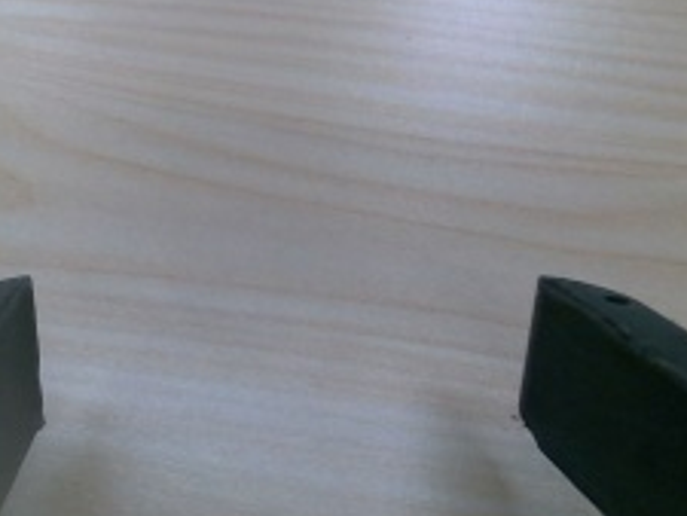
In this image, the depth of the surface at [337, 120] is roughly 157 millimetres.
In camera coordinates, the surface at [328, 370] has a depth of 126 millimetres.
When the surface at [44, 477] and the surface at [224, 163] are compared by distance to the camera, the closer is the surface at [44, 477].
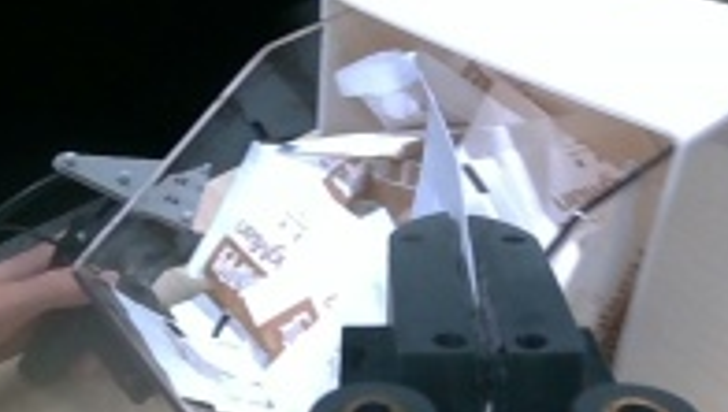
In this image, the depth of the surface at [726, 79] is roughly 186 millimetres.
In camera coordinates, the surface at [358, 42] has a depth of 267 millimetres.
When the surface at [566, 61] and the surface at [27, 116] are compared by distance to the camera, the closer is the surface at [566, 61].
